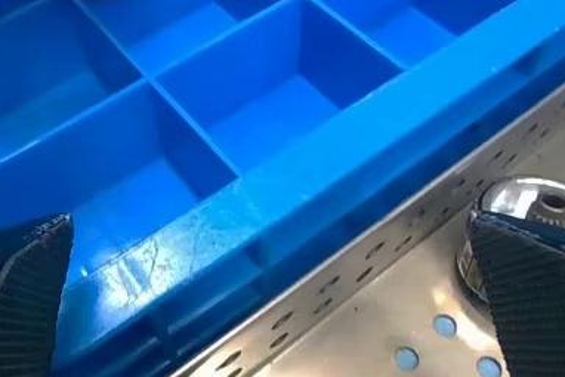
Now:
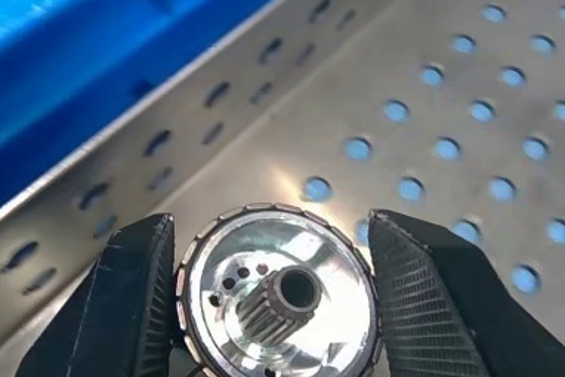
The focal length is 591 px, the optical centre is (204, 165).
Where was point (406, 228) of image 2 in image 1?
on the gripper
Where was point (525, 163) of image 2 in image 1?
out of view
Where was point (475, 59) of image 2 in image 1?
out of view
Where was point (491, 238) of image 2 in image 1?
out of view
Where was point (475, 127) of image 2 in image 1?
out of view
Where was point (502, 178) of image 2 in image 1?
out of view
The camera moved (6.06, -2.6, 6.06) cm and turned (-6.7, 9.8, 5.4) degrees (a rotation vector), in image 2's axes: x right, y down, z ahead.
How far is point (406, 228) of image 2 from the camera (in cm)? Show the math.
Same point in image 1: it moves with the camera, so can't triangulate
Depth by eye: about 9.1 cm
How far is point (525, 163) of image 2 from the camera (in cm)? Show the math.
Same point in image 1: out of view, so can't triangulate
Depth by eye: about 15.1 cm
